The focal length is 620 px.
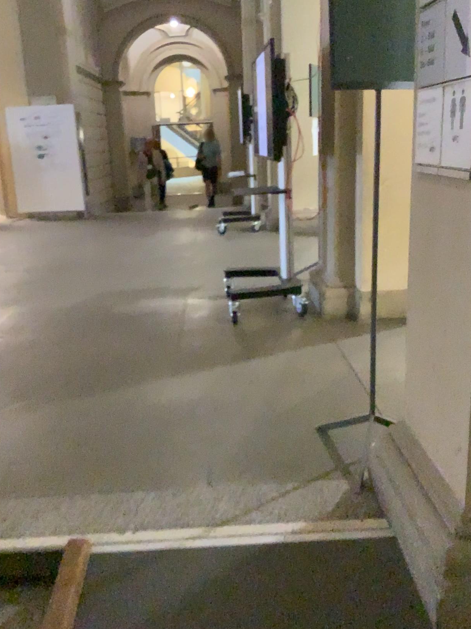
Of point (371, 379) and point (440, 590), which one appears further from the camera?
point (371, 379)

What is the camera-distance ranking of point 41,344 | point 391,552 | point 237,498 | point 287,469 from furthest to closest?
point 41,344
point 287,469
point 237,498
point 391,552

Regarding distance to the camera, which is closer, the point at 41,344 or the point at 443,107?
the point at 443,107

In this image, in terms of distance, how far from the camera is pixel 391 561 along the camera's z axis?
194 centimetres

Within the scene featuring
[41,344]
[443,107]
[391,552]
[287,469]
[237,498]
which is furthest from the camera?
[41,344]

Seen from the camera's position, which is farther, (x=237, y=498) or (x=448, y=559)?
(x=237, y=498)

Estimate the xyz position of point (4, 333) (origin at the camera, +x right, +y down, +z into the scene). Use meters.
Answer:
(-1.62, 0.13, 4.33)

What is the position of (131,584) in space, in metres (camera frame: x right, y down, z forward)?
(-0.31, 0.81, 1.88)

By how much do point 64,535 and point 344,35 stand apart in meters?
1.92

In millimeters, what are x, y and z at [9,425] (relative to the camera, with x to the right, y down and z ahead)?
(-1072, 527, 2958)

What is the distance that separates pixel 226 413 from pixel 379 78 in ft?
5.37

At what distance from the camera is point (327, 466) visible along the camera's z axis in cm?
248

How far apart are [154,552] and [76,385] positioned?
157 centimetres

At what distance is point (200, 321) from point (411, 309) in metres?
2.43

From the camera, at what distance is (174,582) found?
6.18ft

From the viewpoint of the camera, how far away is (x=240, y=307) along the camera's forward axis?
4643 mm

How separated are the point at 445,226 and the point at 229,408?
164cm

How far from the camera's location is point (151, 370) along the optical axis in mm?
3565

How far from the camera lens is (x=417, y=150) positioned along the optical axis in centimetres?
189

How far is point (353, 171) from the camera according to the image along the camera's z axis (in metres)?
4.14

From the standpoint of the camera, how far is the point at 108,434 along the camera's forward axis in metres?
2.82

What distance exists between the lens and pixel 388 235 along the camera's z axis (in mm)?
3886

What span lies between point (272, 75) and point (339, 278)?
1.52 metres
